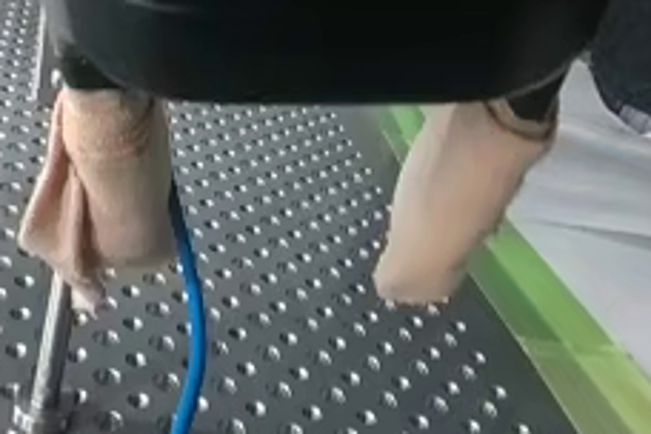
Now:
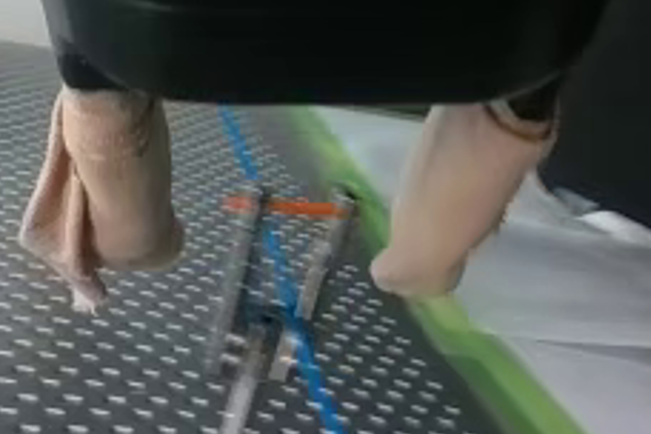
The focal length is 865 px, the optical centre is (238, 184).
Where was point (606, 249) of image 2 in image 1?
out of view
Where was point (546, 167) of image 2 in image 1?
[610, 83]
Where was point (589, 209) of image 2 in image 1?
out of view
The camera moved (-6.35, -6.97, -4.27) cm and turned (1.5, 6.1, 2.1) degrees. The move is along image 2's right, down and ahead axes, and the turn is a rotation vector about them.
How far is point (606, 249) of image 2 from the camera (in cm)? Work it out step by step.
Match in image 1: out of view, so can't triangulate
Depth ~ 78.7 cm
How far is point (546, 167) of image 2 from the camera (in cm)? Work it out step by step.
Match in image 1: (610, 83)
Lens distortion: small
Without the rotation = (610, 83) rotated by (-1.5, -6.1, -2.1) degrees = (501, 98)
Parallax in y = 98 - 167 = -69 px
Pixels from centre = 98 - 184 = -86 px
Depth = (focal length * move down - pixels from centre * move ahead) / parallax = (865 * (-6.97) - (-86) * (-4.27)) / (-69) = (-6029.05 - 367.22) / (-69) = -6396.27 / (-69) = 92.7 cm
